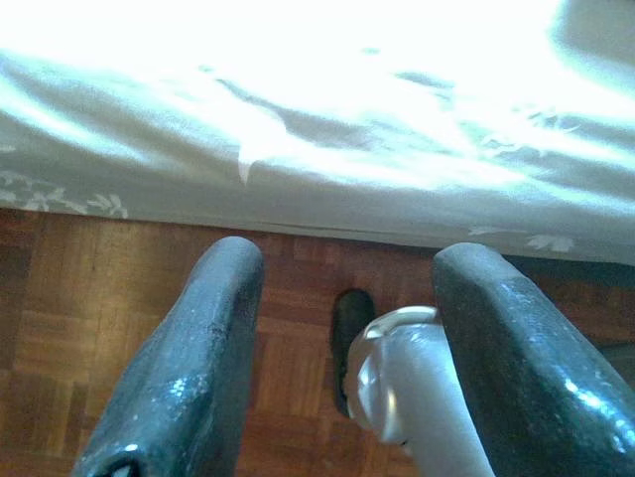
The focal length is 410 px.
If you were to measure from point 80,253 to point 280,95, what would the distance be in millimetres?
579

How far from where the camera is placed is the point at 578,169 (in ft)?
0.763

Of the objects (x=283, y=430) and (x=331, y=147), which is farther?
(x=283, y=430)

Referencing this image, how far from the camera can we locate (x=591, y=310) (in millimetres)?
662

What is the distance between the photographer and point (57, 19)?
0.752 feet

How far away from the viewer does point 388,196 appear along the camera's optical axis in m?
0.256

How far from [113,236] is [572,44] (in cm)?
65.5

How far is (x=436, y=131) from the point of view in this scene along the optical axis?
0.759 ft

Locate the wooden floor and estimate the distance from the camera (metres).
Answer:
(70,329), 0.658 metres

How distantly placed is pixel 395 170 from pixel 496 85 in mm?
72

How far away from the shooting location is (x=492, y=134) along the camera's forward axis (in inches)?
9.02

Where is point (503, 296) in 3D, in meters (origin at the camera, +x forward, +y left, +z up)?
(0.071, -0.032, -0.010)

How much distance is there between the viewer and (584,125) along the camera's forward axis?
222 millimetres

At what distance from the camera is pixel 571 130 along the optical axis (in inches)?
8.81

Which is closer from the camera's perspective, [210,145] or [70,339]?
[210,145]

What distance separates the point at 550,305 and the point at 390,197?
19.1 cm

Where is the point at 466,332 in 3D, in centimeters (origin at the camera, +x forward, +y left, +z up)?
(8.4, -3.0, -2.0)
